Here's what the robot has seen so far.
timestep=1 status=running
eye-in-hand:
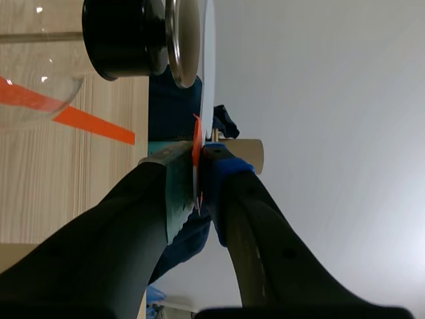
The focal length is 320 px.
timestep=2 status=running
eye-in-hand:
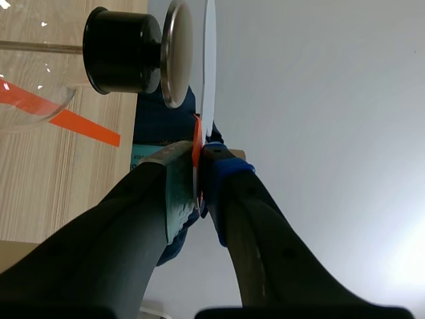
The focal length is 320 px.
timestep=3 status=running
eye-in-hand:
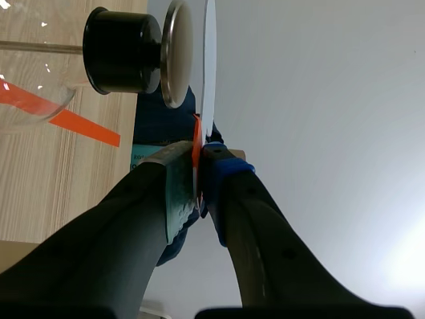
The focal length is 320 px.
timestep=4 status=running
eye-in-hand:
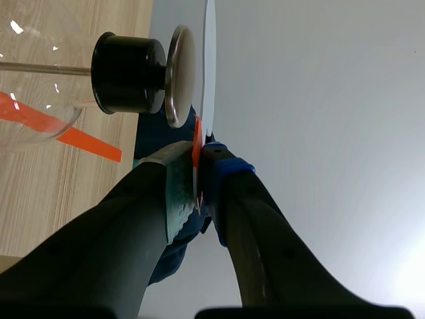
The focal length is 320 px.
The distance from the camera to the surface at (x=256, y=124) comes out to 1100 mm.
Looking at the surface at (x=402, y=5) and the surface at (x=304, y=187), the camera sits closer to the surface at (x=402, y=5).
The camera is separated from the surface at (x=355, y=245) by 1371 mm.
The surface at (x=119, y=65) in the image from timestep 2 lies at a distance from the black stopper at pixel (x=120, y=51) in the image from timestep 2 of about 6 mm.
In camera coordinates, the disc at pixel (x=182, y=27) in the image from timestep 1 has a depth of 123 mm.
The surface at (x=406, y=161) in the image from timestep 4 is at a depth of 1096 mm.
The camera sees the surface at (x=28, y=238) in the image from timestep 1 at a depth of 262 mm.
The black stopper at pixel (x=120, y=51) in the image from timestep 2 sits 134 mm from the camera.
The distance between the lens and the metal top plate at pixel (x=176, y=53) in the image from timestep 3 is 136 mm.
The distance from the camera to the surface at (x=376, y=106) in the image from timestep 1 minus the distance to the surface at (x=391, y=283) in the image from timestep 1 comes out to -658 mm.
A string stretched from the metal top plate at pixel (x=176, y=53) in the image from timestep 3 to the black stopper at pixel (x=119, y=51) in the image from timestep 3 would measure 24 mm.
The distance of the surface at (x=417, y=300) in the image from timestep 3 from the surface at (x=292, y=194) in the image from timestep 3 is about 1080 mm.
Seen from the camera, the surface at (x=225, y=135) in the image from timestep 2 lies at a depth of 1164 mm.
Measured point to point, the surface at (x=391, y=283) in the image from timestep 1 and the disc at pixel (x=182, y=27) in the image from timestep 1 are 2002 mm apart.
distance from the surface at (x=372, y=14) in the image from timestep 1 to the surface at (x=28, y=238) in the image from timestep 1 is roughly 1006 mm
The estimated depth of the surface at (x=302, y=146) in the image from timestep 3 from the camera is 1149 mm.
